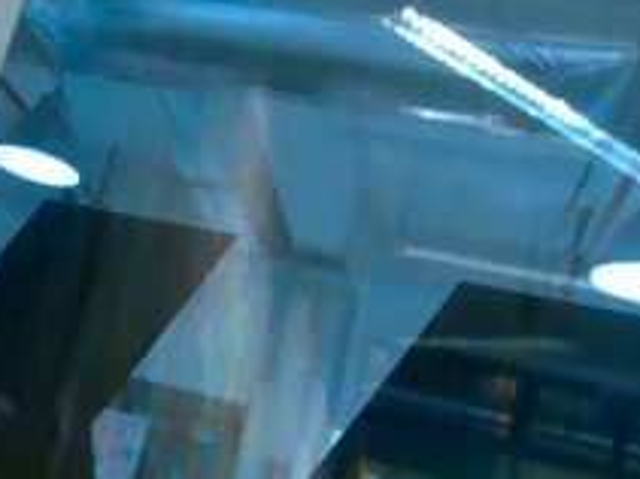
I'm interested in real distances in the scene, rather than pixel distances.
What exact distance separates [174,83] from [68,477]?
40.7 centimetres

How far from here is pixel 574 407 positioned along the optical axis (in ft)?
2.946

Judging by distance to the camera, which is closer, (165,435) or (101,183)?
(165,435)

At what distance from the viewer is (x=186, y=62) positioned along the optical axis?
101.4cm

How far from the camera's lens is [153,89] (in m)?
1.006

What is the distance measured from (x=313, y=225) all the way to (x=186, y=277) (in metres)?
0.130

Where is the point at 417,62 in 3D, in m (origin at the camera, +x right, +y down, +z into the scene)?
(0.088, -0.173, 1.000)

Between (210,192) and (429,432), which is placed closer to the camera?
(429,432)

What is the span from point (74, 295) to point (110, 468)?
0.170m

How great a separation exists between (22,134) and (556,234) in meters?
0.525

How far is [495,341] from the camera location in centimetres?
91.6

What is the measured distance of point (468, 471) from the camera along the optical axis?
0.884 m

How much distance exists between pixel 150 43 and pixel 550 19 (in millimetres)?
391

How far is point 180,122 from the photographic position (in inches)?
39.16

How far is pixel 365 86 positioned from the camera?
0.995 meters

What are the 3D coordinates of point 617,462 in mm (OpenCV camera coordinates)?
(232, 180, 884)

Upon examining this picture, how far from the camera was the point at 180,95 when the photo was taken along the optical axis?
39.54 inches

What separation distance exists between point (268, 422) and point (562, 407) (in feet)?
0.804

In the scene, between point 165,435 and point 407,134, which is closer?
point 165,435

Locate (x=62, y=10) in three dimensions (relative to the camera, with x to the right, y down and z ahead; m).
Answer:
(-0.281, -0.251, 1.041)

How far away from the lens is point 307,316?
929mm
